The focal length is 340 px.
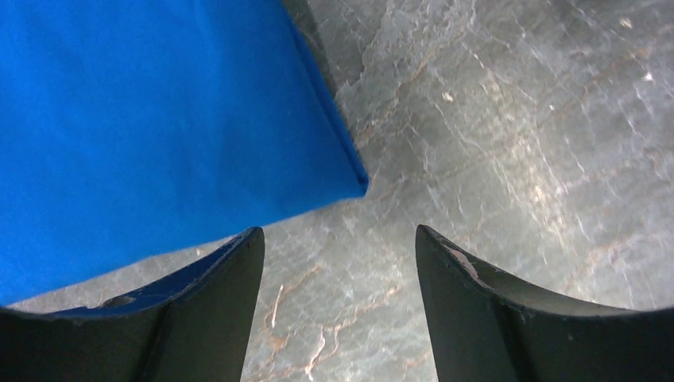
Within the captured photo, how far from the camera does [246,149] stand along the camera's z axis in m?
0.16

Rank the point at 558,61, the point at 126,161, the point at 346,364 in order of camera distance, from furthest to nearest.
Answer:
the point at 346,364
the point at 126,161
the point at 558,61

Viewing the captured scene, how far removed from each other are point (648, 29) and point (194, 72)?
0.19 metres

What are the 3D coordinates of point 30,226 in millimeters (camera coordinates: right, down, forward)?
(-167, 18, 182)

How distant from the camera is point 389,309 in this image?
0.653ft

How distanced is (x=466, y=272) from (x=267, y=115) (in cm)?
11.1

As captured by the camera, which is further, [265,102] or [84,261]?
[84,261]

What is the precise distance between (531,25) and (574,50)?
0.02 meters

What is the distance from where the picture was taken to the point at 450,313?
0.330 feet

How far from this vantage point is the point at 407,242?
184 mm

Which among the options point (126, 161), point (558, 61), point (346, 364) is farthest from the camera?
point (346, 364)

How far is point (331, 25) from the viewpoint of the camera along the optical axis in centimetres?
15.8

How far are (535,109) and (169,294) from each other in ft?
0.52

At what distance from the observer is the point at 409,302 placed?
7.68 inches

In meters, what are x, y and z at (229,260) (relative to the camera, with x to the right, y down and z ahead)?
(-0.034, 0.021, 0.103)

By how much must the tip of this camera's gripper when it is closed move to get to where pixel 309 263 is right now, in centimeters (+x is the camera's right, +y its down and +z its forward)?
(-1.7, 2.3, 5.1)

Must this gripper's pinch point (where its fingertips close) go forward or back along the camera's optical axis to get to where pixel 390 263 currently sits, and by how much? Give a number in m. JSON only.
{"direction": "forward", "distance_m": 0.041}

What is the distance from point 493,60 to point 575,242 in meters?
0.10

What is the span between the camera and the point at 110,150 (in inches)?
6.58

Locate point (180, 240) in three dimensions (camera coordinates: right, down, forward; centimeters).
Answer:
(-8.5, 2.5, 17.9)

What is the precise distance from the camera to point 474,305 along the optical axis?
8.2 centimetres

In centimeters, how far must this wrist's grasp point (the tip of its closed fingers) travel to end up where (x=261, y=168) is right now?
5.0

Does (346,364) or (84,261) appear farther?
(346,364)

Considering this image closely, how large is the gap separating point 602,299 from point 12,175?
0.31 metres

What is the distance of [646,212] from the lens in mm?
157

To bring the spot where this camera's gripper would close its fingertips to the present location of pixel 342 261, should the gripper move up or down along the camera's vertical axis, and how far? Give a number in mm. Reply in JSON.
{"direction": "down", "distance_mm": 21}

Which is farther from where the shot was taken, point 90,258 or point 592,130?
point 90,258
